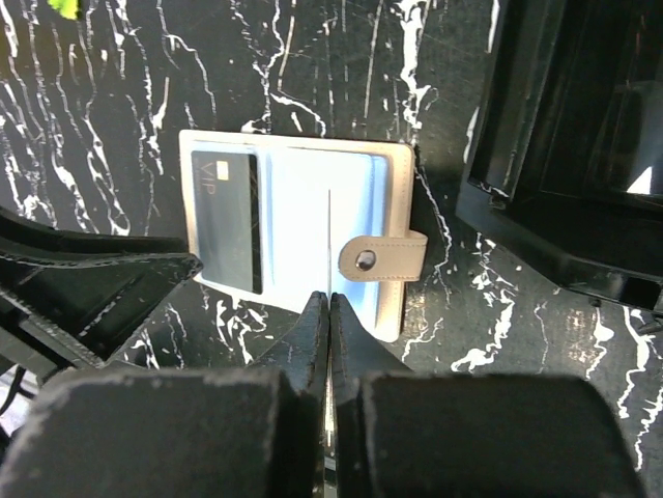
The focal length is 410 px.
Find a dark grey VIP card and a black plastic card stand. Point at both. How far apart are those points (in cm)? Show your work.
Dark grey VIP card: pixel (224, 175), depth: about 24.5 cm
Black plastic card stand: pixel (563, 186), depth: about 16.1 cm
Difference across the image: about 16.0 cm
Depth difference = 24.5 - 16.1 = 8.4 cm
Total distance = sqrt(difference across the image^2 + depth difference^2) = sqrt(16.0^2 + 8.4^2) = 18.1 cm
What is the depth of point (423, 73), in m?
0.179
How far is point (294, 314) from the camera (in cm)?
25.7
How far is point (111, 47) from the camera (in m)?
0.274
